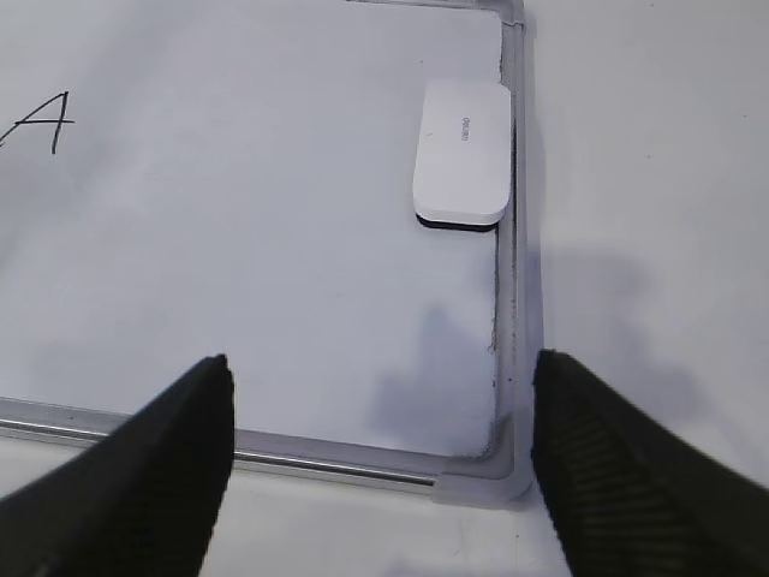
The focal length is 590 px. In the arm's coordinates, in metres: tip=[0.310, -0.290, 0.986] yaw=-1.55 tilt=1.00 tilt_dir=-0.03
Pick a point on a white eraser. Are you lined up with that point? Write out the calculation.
White eraser: at (465, 144)
Going straight down, the gripper lands at: (345, 539)
Offset right in the image ≈ 0.075 m
Offset up in the image ≈ 0.241 m
Image right, in the arm's axes = (cos(yaw), sin(yaw)) = (cos(-1.55), sin(-1.55)) = (0.021, -1.000)
Image up, in the arm's axes = (-sin(yaw), cos(yaw)) = (1.000, 0.021)
Move = offset right * image right + offset up * image up = 0.075 * (0.021, -1.000) + 0.241 * (1.000, 0.021) = (0.243, -0.070) m
New position = tip + move = (0.310, -0.290) + (0.243, -0.070) = (0.553, -0.360) m
Distance to move = sqrt(0.243^2 + (-0.070)^2) = 0.253 m
Lined up (within 0.02 m)? 0.253 >= 0.02, so no
